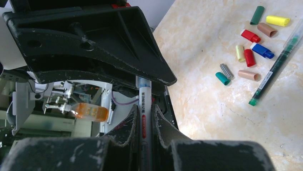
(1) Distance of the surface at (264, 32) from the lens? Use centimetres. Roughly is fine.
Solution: That's 26 cm.
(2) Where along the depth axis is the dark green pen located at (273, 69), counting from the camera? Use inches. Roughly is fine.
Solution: It's roughly 9 in from the lens.
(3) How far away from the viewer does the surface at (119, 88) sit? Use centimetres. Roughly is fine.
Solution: That's 41 cm.
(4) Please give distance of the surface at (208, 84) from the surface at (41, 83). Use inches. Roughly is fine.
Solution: Straight line: 12 in.
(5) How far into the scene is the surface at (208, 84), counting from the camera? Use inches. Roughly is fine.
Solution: 13 in, roughly.
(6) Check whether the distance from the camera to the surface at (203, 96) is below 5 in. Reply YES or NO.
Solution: NO
